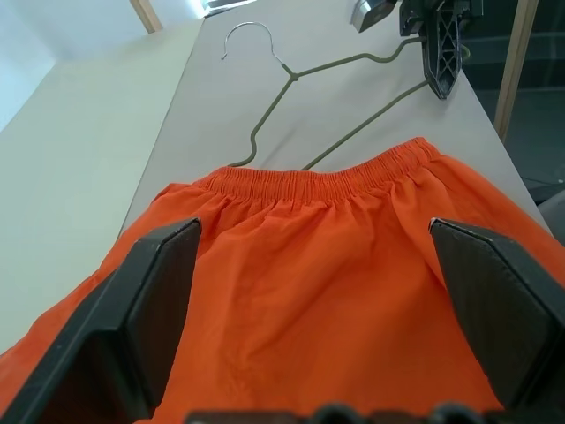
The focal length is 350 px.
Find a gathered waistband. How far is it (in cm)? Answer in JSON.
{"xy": [306, 185], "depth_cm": 29.6}
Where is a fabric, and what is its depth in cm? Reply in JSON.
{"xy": [320, 305], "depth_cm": 23.6}
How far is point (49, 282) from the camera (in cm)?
37.3
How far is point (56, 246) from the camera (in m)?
0.41
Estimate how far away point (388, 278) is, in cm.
23.4
